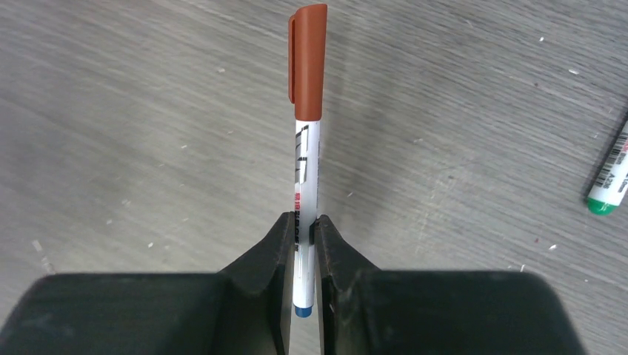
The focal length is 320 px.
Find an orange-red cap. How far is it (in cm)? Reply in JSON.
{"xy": [308, 21], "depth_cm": 11.4}
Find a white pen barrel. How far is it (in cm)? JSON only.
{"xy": [308, 129], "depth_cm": 12.7}
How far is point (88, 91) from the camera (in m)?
0.202
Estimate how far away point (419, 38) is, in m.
0.159
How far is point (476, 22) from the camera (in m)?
0.153
